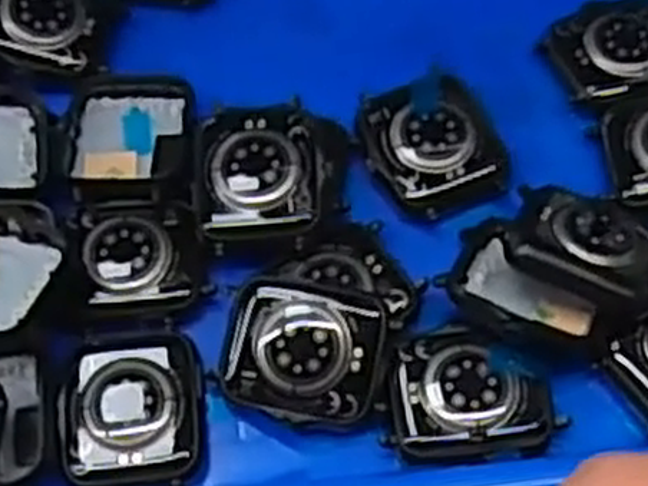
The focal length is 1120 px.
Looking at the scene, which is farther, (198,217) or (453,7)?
(453,7)

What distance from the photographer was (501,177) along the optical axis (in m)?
0.32

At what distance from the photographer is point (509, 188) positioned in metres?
0.32

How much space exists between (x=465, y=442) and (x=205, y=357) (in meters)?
0.07

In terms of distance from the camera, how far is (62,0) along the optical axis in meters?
0.34

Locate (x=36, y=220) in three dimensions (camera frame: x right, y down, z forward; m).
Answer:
(-0.077, -0.006, 0.301)

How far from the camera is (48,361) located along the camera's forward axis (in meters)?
0.29

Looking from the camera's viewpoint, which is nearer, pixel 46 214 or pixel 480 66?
pixel 46 214

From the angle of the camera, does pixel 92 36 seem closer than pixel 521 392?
No

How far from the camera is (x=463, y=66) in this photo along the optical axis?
350 millimetres

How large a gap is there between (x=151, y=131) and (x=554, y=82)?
0.12 meters

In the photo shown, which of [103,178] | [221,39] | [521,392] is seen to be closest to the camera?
[521,392]

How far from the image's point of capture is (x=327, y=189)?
0.32m

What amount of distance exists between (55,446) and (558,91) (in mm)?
180

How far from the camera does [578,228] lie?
298 millimetres

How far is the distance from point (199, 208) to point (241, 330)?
39 millimetres

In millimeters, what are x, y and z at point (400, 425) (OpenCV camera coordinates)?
(20, 47, 288)

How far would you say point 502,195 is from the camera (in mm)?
320

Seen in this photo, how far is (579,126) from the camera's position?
0.34 m

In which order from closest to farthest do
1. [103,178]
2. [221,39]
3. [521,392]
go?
[521,392]
[103,178]
[221,39]

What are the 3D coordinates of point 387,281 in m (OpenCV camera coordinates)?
(0.017, 0.011, 0.304)

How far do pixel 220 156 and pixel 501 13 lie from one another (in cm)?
11.3

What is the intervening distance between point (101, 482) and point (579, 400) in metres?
0.12
